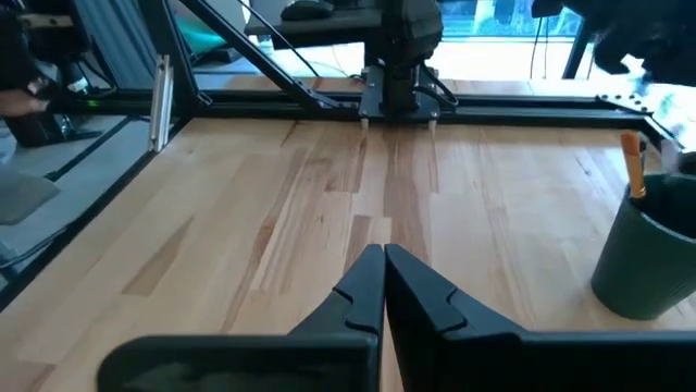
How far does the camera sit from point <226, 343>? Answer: Around 3.4 cm.
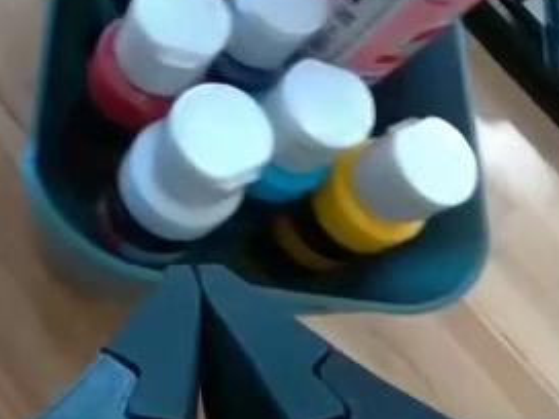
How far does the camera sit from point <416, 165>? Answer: Around 18.9 cm.
